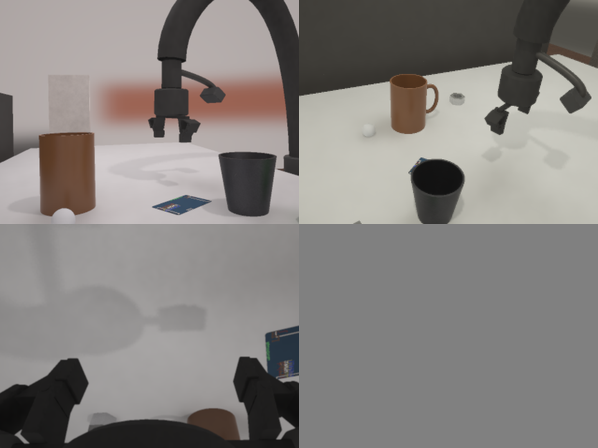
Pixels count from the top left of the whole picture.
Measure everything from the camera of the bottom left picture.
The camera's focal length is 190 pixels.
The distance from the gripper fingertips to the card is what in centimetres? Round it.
18 cm
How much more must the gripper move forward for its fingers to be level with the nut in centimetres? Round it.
8 cm
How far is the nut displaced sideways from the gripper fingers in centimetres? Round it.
Left by 11 cm
